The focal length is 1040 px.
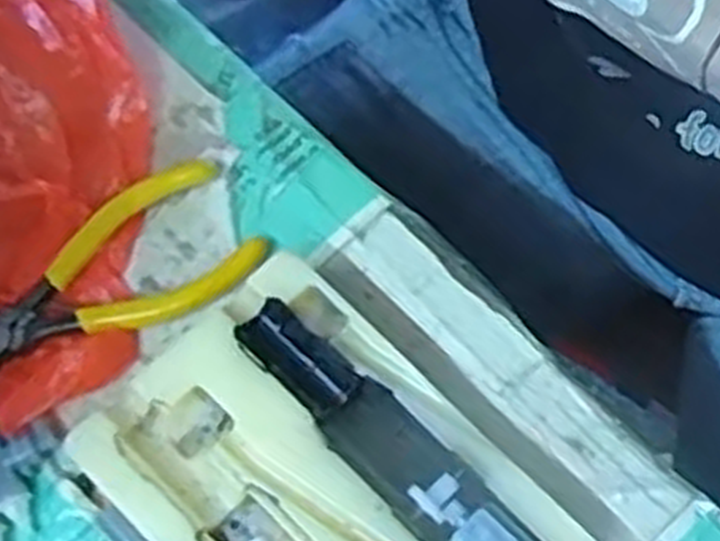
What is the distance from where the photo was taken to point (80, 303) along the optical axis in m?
0.363

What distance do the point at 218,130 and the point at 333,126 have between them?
0.117 meters

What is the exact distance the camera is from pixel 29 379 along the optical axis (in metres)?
0.345

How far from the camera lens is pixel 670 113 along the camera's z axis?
34.0cm

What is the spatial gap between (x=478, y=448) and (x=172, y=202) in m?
0.141

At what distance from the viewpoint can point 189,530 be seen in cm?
30.8

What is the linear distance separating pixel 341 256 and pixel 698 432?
19.6 cm

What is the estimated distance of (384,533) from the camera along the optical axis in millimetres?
295

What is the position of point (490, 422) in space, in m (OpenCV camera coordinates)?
(0.041, 0.048, 0.326)

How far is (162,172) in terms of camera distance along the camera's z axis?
37.0cm

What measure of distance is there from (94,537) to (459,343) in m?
0.126

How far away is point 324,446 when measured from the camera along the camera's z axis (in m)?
0.310

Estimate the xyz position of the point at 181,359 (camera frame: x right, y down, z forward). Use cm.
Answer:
(-5.2, 2.8, 32.8)

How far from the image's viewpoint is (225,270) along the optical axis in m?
0.353

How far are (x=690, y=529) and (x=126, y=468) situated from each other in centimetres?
17.0

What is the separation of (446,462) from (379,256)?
0.273ft

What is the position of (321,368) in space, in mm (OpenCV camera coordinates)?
(-11, 30, 322)

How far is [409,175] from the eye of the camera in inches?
18.93

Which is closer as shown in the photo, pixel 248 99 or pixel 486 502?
pixel 486 502
